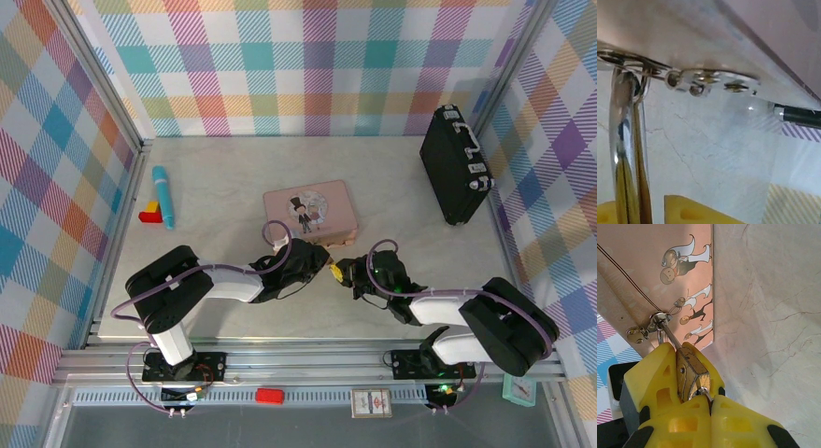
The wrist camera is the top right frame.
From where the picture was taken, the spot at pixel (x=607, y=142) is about six inches away.
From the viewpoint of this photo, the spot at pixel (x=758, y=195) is twenty inches away.
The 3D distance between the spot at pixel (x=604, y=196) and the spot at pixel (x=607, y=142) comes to one inch.
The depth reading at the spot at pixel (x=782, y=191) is twenty-five inches.
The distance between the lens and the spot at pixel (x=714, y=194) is thirteen inches.
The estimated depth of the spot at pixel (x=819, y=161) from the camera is twenty-five inches.
